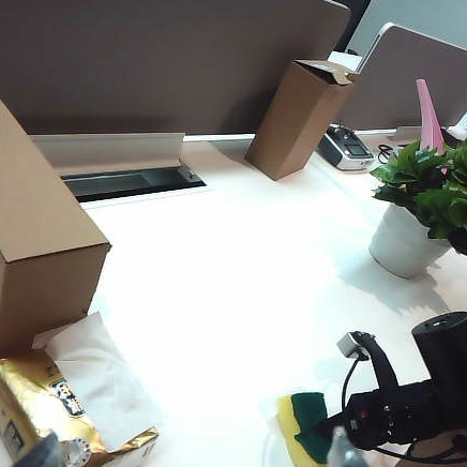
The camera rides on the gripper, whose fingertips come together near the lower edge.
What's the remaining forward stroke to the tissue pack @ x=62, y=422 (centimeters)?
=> 22.6 centimeters
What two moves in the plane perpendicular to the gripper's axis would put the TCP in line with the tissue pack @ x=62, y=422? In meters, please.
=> 0.144 meters to the left; 0.241 meters down
